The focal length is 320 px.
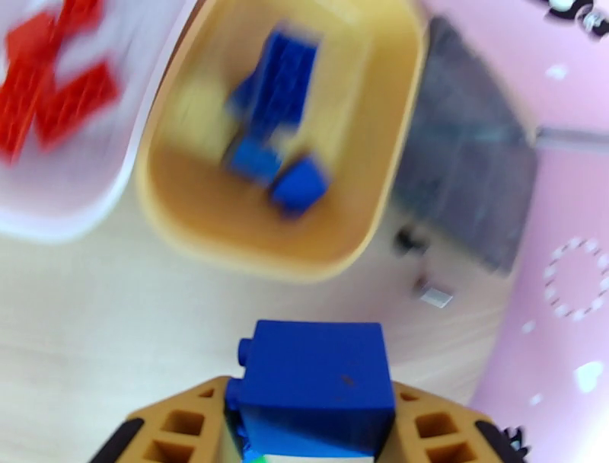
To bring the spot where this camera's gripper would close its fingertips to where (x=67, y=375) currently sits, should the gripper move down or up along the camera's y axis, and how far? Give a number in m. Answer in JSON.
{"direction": "down", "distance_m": 0.066}

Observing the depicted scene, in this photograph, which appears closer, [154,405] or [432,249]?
[154,405]

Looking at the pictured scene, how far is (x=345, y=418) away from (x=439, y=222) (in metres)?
0.243

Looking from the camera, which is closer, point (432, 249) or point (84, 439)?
point (84, 439)

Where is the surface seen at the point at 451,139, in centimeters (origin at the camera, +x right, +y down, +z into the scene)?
(13.2, -9.0, 26.1)

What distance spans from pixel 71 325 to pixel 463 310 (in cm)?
49.5

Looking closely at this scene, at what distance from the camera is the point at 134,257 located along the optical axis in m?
0.206

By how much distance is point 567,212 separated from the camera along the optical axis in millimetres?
502

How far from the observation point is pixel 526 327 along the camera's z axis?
1.834 ft

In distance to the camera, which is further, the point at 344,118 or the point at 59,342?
the point at 344,118

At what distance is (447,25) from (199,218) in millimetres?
287

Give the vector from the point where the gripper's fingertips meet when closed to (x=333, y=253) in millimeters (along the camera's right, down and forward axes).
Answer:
(16, -38, 133)

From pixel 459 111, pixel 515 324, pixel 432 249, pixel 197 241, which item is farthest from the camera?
pixel 515 324

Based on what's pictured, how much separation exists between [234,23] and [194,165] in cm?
11.6

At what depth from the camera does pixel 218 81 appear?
0.675 ft

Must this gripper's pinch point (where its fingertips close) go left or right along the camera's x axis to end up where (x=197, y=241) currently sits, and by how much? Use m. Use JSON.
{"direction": "left", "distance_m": 0.062}

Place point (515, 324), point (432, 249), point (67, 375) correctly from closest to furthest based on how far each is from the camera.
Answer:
point (67, 375)
point (432, 249)
point (515, 324)

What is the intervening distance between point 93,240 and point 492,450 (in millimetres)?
242

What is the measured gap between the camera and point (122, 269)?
0.666 feet

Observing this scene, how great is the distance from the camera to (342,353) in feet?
0.257

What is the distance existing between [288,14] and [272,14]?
1.5 cm

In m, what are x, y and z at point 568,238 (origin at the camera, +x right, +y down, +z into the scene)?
(0.554, 0.001, 0.497)

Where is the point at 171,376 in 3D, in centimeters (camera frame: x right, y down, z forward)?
(-11.6, 11.8, 23.6)

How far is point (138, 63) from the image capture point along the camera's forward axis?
17.4cm

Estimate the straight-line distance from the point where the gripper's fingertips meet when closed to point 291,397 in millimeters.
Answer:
28

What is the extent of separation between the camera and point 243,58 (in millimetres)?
210

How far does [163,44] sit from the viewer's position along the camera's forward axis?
176 mm
